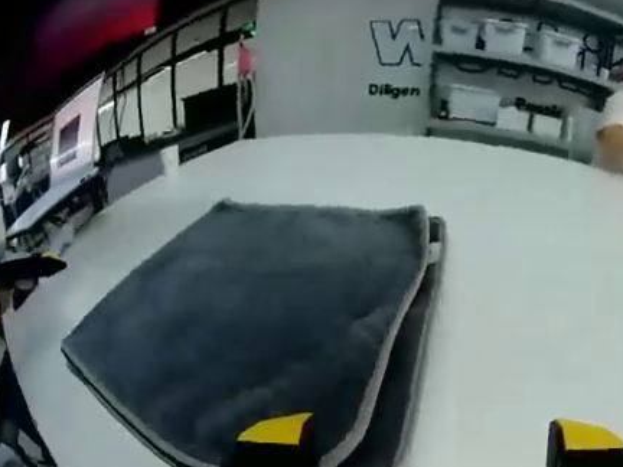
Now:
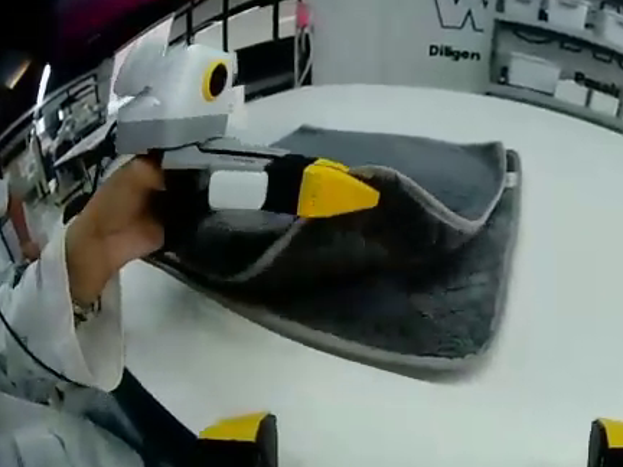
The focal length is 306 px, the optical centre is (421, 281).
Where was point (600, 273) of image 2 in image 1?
[542, 363]
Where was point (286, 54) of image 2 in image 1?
[230, 102]
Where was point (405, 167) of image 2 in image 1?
[317, 256]
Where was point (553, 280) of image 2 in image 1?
[482, 388]
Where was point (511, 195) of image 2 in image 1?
[433, 271]
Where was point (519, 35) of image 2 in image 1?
[458, 66]
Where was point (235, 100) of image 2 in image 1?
[169, 162]
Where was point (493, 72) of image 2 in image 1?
[434, 107]
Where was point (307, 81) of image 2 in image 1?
[250, 131]
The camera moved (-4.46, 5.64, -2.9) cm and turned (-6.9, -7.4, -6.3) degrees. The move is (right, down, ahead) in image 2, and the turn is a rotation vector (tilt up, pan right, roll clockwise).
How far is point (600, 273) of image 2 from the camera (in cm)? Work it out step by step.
Same point in image 1: (542, 363)
Lens distortion: too large to triangulate
Depth by eye: about 24.1 cm
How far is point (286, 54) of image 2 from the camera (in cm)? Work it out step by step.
Same point in image 1: (230, 102)
Lens distortion: too large to triangulate
Depth by eye: about 240.0 cm
